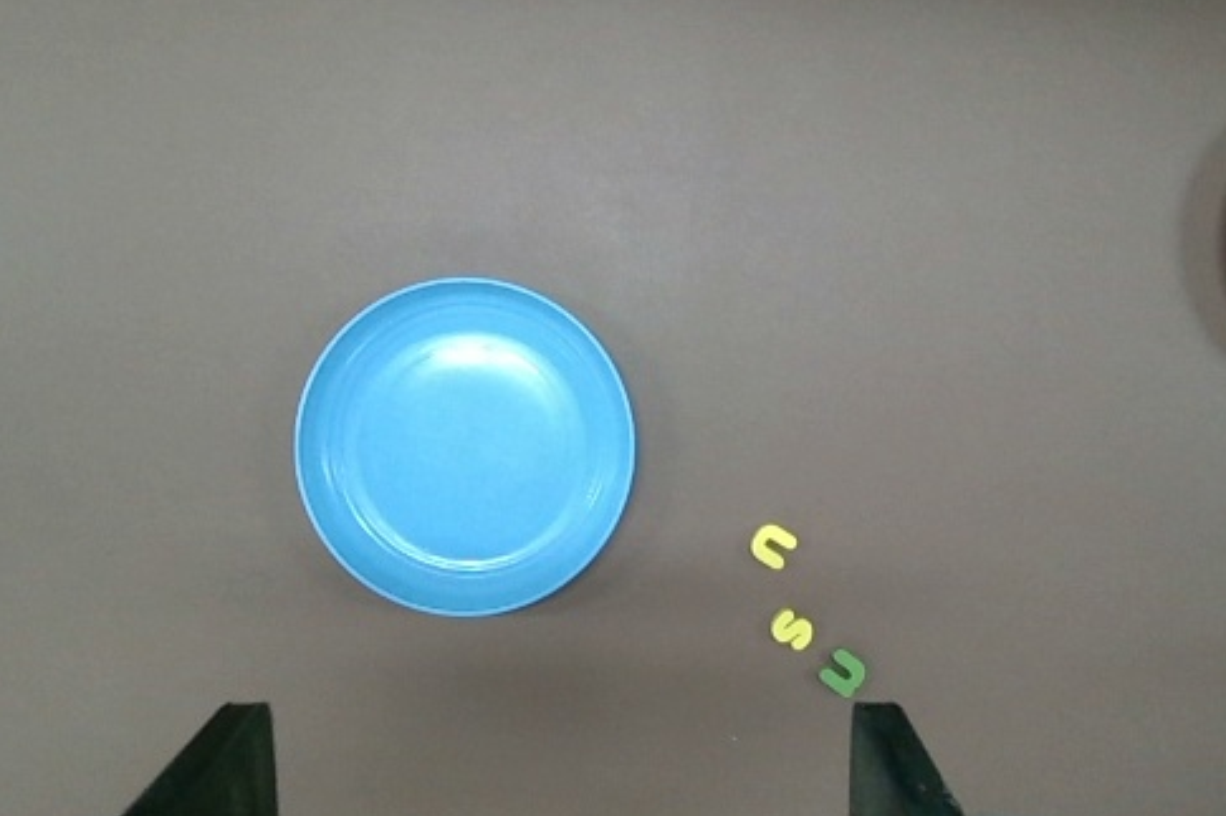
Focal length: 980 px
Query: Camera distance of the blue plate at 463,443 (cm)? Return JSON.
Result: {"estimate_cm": 59.1}
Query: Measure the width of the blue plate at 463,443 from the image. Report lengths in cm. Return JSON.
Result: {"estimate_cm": 19.9}
